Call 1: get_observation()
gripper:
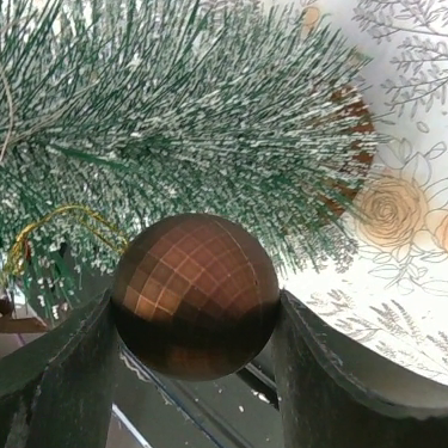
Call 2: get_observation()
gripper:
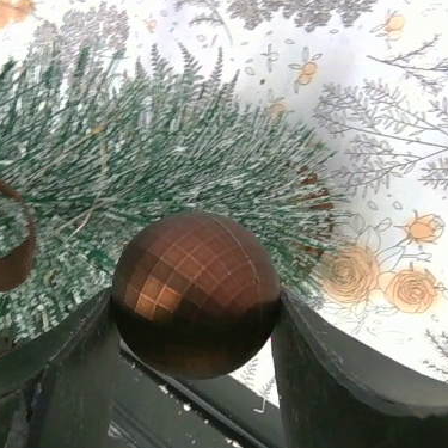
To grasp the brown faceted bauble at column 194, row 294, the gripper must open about 46mm.
